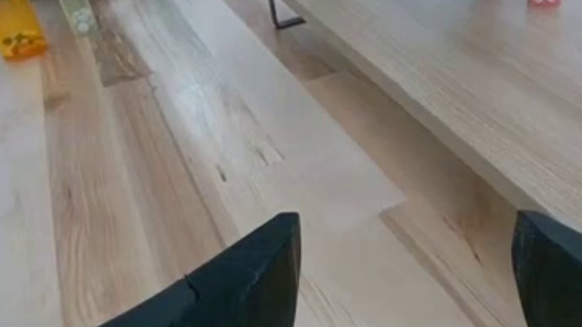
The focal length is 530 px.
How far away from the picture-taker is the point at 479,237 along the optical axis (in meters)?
0.26

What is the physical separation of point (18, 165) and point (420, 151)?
0.26 meters

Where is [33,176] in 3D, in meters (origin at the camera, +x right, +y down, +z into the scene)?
(-0.159, 0.008, 0.352)

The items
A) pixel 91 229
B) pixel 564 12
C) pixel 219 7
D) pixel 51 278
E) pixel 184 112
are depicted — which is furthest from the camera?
pixel 219 7

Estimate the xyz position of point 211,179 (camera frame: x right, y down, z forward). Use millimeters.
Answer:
(-46, 9, 322)

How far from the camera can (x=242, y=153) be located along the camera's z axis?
33.8 cm

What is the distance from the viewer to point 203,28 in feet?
1.64

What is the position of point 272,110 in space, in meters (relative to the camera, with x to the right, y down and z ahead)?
(-0.012, -0.037, 0.373)

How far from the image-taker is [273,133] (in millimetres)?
351

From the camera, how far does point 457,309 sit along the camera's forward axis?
225mm

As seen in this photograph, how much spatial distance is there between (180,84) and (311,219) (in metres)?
0.19

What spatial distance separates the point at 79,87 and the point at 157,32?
10.4cm

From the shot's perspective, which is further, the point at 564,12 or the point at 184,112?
the point at 184,112

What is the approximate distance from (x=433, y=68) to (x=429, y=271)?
0.12 m

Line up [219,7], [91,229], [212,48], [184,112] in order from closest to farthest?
[91,229]
[184,112]
[212,48]
[219,7]

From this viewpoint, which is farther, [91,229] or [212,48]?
[212,48]

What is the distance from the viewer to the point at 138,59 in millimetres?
466

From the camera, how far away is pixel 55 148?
374 mm

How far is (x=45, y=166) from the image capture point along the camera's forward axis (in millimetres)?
358

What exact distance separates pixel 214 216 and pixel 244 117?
96mm

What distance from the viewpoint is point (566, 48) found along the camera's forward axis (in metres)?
0.29

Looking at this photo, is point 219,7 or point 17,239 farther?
point 219,7
